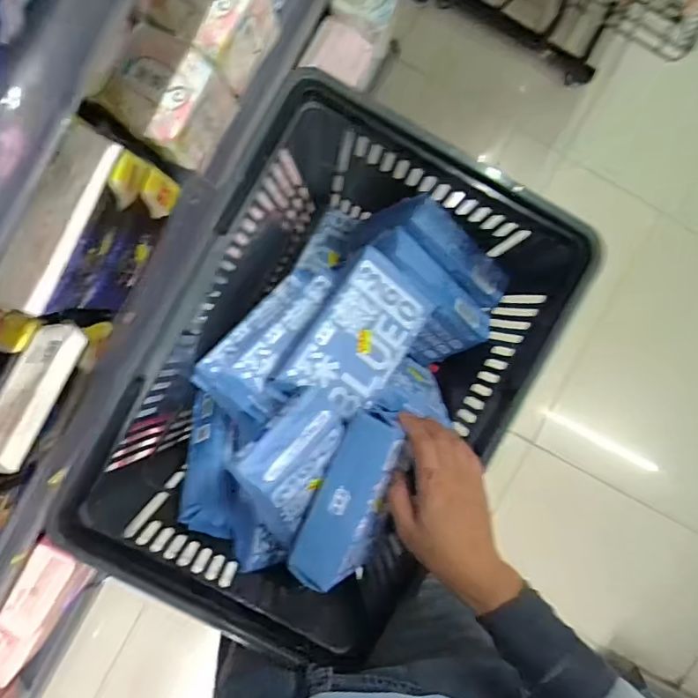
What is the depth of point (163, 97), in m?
0.517
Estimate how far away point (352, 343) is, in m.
0.463
